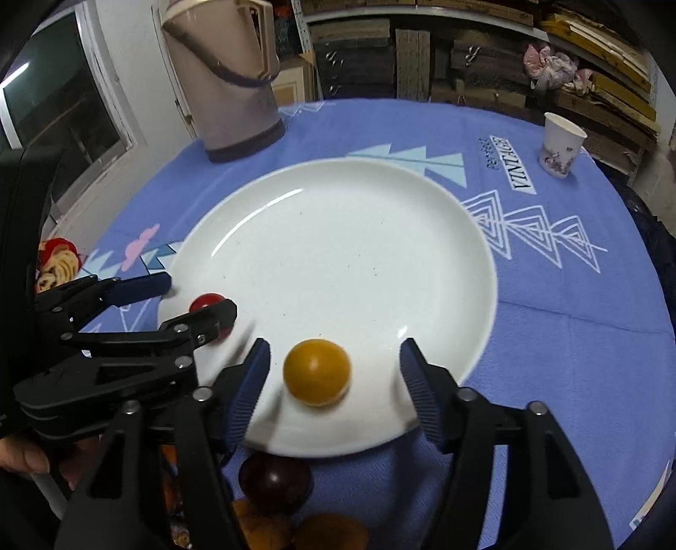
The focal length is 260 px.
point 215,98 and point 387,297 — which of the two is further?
point 215,98

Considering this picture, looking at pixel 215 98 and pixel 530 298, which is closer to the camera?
pixel 530 298

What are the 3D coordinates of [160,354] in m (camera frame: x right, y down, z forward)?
(-0.072, 0.031, 0.087)

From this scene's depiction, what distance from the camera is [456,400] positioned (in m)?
0.069

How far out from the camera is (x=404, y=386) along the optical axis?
0.453 ft

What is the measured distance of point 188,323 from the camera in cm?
12.0

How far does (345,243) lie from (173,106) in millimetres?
1504

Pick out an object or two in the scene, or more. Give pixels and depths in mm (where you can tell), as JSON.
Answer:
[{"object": "dark fruit", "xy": [275, 478], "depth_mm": 99}, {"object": "yellow-orange fruit", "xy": [317, 372], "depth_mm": 124}, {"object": "red fruit", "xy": [207, 303]}]

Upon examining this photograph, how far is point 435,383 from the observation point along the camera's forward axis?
0.081 metres

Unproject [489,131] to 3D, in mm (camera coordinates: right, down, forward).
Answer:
(272, -258, 342)

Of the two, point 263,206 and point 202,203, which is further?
point 202,203

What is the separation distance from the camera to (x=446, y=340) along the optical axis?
147 millimetres

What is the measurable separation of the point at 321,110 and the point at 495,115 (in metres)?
0.373

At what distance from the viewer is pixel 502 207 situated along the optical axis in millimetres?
231

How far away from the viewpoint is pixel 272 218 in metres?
0.251

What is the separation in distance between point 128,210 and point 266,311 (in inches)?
16.04

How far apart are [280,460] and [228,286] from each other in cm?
15.0

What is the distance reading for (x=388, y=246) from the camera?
0.691 feet
